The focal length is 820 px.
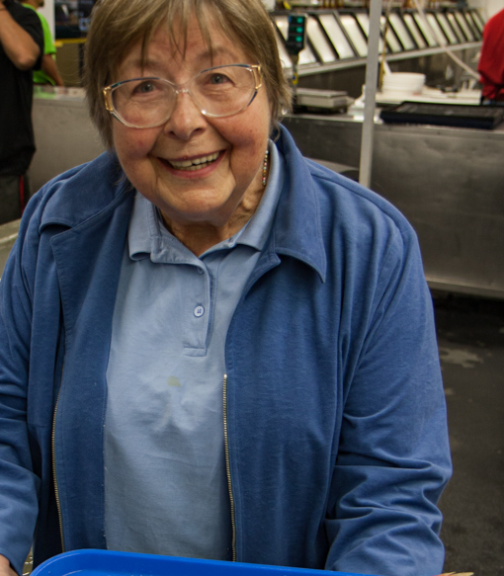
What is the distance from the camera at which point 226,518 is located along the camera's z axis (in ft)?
4.35

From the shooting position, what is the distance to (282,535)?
131cm

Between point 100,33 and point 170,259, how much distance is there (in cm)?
35

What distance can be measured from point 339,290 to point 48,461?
1.86 feet

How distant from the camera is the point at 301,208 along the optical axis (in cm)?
130

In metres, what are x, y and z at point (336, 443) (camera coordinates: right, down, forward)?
(0.13, 0.24, 1.28)

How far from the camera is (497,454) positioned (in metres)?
4.05

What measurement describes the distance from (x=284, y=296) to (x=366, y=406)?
0.21 meters

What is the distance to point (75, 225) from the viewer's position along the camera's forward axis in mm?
1347

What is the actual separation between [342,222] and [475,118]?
183 inches

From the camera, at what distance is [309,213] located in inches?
51.3

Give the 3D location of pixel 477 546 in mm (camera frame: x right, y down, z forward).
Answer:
(920, 1055, 3308)

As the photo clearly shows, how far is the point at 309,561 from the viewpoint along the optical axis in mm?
1350

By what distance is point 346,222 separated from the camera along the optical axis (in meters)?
1.31

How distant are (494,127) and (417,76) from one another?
8.22ft

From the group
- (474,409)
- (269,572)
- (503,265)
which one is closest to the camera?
(269,572)

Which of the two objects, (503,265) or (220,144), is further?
(503,265)

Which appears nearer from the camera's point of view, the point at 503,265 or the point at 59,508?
the point at 59,508

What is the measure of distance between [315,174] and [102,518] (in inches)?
26.8

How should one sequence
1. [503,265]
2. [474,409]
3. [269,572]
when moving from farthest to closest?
[503,265] > [474,409] > [269,572]

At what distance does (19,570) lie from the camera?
1.24 meters

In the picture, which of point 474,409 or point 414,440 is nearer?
point 414,440

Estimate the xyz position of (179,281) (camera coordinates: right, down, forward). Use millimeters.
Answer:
(-118, -11, 1332)
